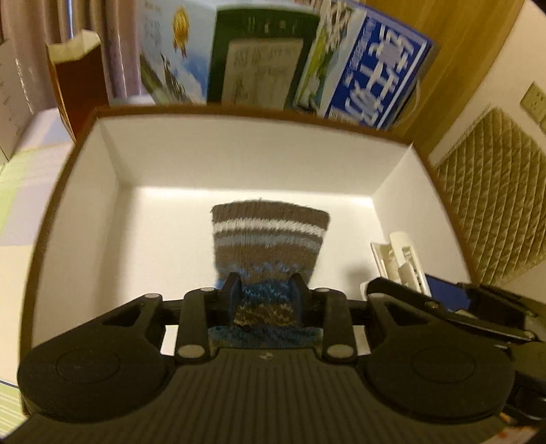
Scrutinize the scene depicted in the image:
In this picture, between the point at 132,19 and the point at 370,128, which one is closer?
the point at 370,128

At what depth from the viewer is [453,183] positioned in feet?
1.953

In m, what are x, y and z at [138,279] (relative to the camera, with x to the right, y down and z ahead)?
(-0.126, 0.061, 0.223)

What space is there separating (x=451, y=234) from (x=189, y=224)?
0.896 feet

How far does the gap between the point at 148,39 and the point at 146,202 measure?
251 mm

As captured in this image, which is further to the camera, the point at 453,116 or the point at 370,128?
the point at 453,116

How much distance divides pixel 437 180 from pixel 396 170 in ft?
0.223

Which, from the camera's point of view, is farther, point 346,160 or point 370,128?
point 346,160

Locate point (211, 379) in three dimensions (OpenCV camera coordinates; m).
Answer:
(-0.013, 0.038, 0.050)

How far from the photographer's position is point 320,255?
27.7 centimetres

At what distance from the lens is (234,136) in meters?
0.232

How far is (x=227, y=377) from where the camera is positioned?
51 mm

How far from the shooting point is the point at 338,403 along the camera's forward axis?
0.138ft

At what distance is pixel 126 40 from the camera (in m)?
0.811

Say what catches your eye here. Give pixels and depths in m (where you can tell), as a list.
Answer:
- gold emblem (181,27): 0.199 m
- blue patterned band (270,239)

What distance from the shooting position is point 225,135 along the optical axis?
9.05 inches

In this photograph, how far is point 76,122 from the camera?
0.845 ft

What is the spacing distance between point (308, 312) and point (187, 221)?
202 mm
